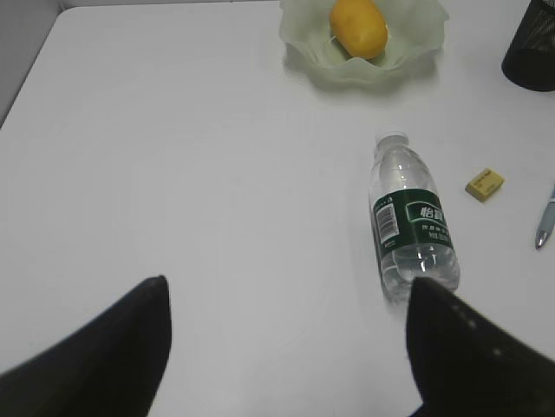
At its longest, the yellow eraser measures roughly 1.3 in.
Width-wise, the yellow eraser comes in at 0.9 in.
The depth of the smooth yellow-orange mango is 21.1 in.
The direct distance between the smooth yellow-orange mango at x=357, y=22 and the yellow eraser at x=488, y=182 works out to 10.0 in.
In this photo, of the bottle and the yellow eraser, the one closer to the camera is the bottle.
